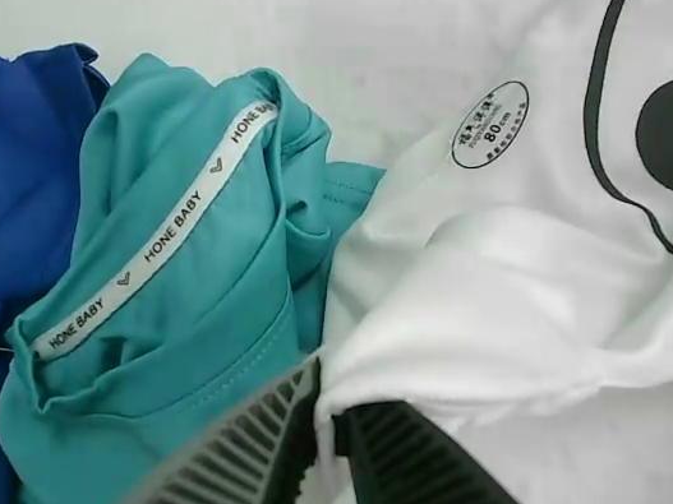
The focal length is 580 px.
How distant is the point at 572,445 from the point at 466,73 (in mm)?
143

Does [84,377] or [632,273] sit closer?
[632,273]

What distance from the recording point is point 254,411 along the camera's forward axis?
0.353 feet

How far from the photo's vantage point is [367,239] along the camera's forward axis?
19.5 cm

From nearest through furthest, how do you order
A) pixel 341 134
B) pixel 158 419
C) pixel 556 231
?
pixel 556 231 → pixel 158 419 → pixel 341 134

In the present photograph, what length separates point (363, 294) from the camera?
191 millimetres

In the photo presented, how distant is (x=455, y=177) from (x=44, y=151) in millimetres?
166

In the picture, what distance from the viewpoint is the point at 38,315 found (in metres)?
0.195

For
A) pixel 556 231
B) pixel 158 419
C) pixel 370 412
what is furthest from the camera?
pixel 158 419

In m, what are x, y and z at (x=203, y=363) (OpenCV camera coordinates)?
(-0.044, 0.037, 0.192)

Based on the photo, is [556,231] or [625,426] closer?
[556,231]

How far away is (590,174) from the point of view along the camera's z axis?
0.188m

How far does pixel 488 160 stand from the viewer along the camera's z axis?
19.6cm

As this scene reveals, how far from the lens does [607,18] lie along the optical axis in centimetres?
20.2

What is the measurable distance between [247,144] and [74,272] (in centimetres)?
7.1

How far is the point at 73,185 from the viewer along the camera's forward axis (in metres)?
0.240

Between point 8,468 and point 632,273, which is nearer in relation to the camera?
point 632,273

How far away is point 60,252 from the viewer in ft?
0.748

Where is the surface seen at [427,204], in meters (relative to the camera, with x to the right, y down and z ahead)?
(0.031, -0.016, 0.196)

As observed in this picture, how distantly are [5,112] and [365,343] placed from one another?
0.642ft

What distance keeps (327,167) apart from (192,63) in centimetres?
8.5

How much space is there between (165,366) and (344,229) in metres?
0.080

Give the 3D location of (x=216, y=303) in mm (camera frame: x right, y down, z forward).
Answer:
(-39, 17, 191)
